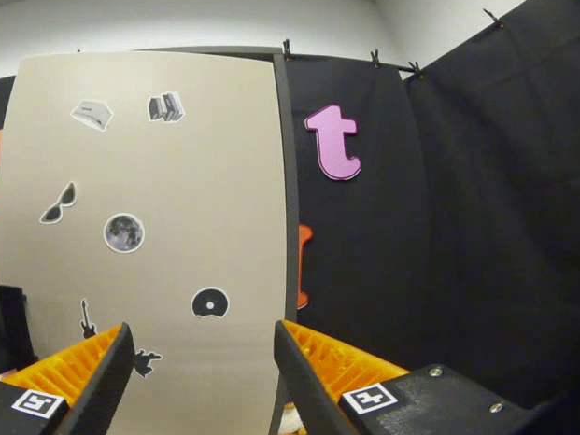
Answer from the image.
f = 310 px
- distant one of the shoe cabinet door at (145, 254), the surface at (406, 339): The surface at (406, 339).
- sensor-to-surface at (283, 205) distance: 34.9 centimeters.
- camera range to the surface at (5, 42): 86.3 centimeters.
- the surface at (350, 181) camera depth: 93.5 centimeters.
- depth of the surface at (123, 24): 111.8 centimeters.
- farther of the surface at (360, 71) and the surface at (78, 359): The surface at (360, 71).
